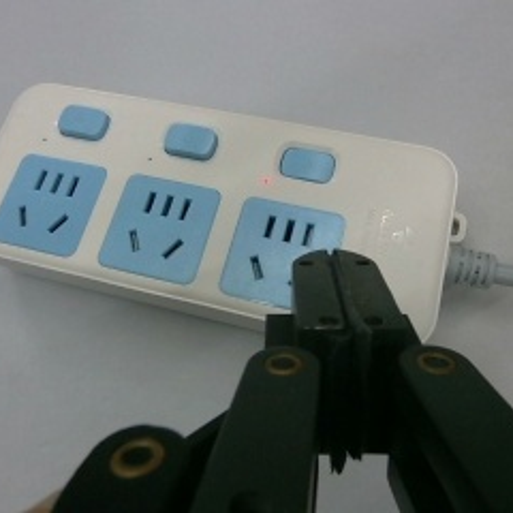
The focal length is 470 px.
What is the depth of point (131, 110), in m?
0.17
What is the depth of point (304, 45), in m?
0.21
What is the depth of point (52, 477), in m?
0.16
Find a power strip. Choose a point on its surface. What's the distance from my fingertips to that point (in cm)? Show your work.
Where the fingertips would meet: pixel (332, 287), depth ≈ 11.4 cm
Power strip: pixel (154, 201), depth ≈ 15.7 cm
Ahead = object depth - fingertip depth = 15.7 - 11.4 = 4.3 cm
Right of the fingertips ≈ -5.6 cm
Down from the fingertips ≈ -2.6 cm
Total distance = √(ahead² + right² + down²) = √(4.3² + (-5.6)² + (-2.6)²) = 7.5 cm
